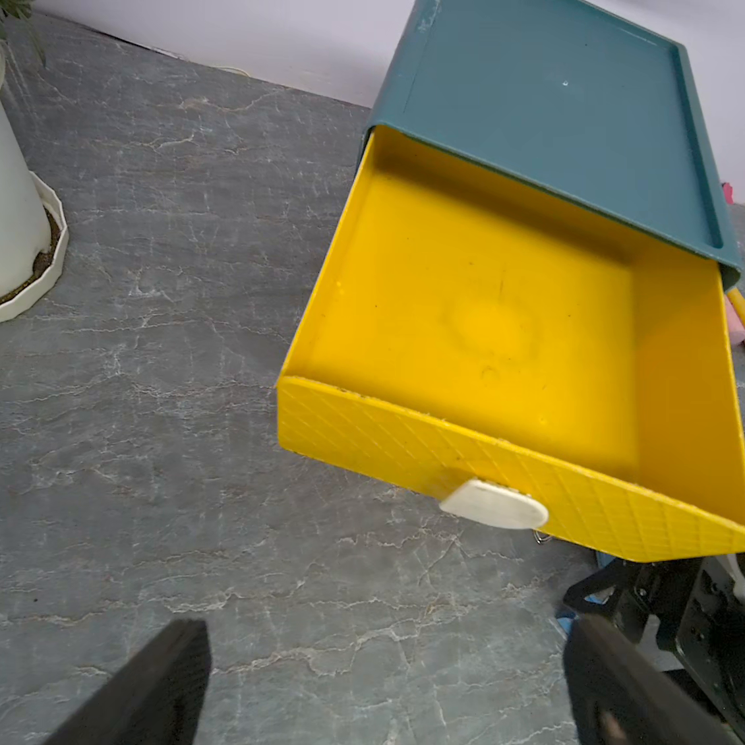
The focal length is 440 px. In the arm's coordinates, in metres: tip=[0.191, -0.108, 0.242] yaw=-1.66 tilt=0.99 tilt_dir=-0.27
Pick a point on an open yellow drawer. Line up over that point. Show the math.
Open yellow drawer: at (426, 437)
Where the gripper would land: (287, 644)
Gap right in the picture: about 0.024 m
Gap up in the picture: about 0.057 m
Picture right, in the arm's axes = (cos(yaw), sin(yaw)) = (cos(-1.66), sin(-1.66)) = (-0.089, -0.996)
Picture up, in the arm's axes = (-sin(yaw), cos(yaw)) = (0.996, -0.089)
Move = gap right * picture right + gap up * picture up = 0.024 * (-0.089, -0.996) + 0.057 * (0.996, -0.089) = (0.055, -0.029) m
Goal = tip + move = (0.191, -0.108) + (0.055, -0.029) = (0.246, -0.137) m
Distance to move = sqrt(0.055^2 + (-0.029)^2) = 0.062 m
Lined up before moving (within 0.02 m)? 0.062 >= 0.02, so no
